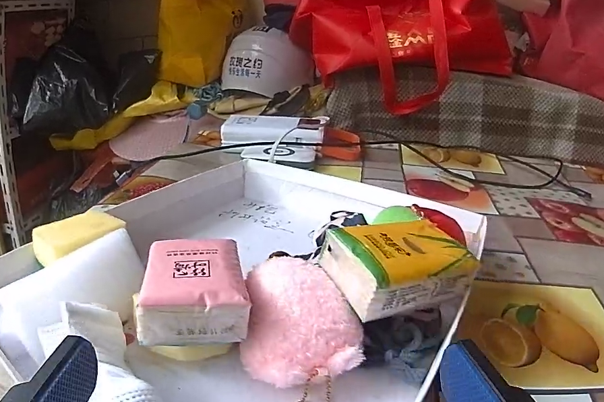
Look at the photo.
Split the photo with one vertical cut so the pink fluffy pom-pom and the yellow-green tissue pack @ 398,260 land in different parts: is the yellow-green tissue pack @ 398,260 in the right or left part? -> right
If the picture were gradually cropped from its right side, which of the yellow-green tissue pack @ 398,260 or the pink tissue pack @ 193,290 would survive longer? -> the pink tissue pack
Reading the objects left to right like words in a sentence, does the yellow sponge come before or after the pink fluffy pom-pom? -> before
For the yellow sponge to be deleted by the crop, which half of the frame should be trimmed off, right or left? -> left
